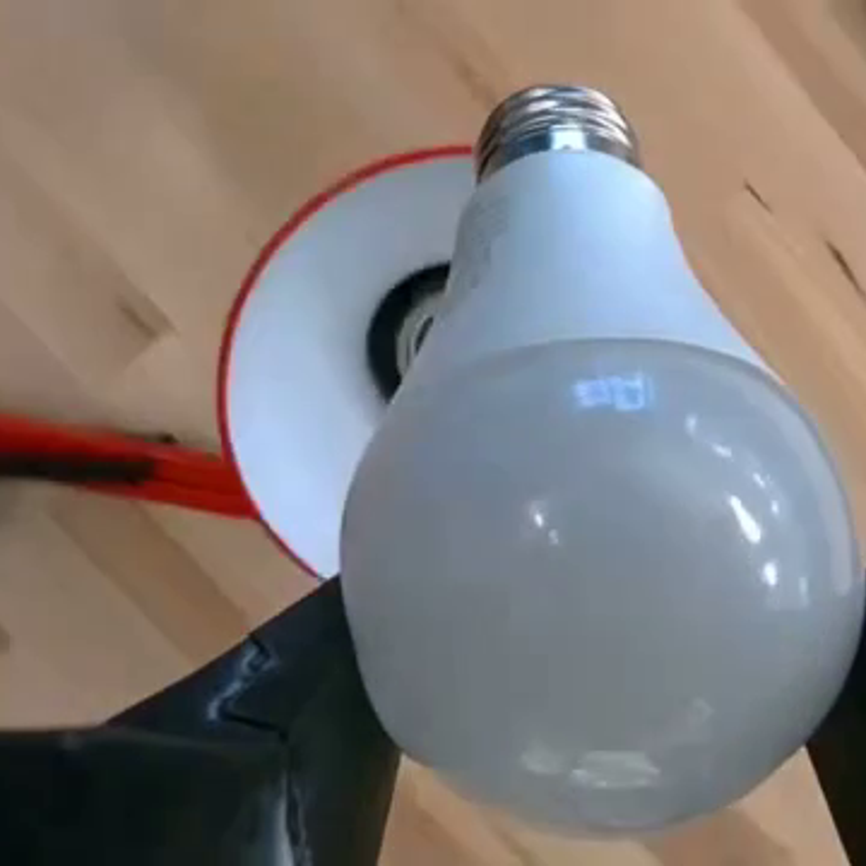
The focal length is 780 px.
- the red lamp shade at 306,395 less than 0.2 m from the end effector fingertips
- yep
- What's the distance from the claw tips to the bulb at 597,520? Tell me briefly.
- The gap from the gripper tips to the bulb at 597,520 is around 1.8 in.
